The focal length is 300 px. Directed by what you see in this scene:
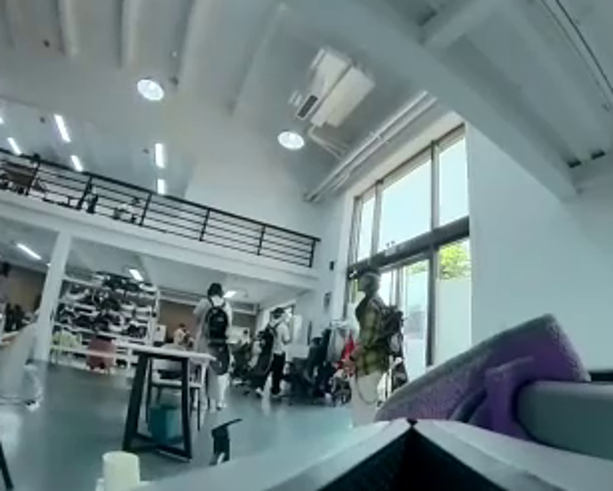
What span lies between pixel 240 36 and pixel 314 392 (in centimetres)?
642.9

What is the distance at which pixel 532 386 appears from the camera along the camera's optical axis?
0.100 meters

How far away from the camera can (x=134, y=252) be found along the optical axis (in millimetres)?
6311

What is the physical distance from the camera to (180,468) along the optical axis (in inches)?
75.14

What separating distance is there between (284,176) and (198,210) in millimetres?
2147

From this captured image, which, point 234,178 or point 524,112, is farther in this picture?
point 234,178

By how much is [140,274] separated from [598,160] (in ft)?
26.870

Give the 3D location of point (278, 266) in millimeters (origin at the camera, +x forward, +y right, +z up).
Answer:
(7324, -661, -484)

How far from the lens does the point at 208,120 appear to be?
6.896 meters

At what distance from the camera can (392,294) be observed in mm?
5130

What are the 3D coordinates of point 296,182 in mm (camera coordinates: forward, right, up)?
(7760, -276, 1565)

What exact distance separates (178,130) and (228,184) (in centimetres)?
159.2

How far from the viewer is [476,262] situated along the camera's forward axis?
3.154 m

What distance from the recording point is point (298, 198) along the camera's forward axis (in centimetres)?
777.5

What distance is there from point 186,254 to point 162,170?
185.6cm

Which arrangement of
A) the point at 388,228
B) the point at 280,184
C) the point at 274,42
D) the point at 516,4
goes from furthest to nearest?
the point at 280,184, the point at 388,228, the point at 274,42, the point at 516,4

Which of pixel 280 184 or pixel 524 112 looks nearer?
pixel 524 112

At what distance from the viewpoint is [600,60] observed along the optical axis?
3.962 ft

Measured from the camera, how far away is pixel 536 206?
8.338ft

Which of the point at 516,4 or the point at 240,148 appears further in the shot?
the point at 240,148

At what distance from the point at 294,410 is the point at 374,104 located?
5529 millimetres

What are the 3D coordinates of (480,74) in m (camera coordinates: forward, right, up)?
(1.605, 1.028, 1.148)

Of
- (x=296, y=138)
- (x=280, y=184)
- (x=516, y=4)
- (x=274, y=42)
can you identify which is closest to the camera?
(x=516, y=4)
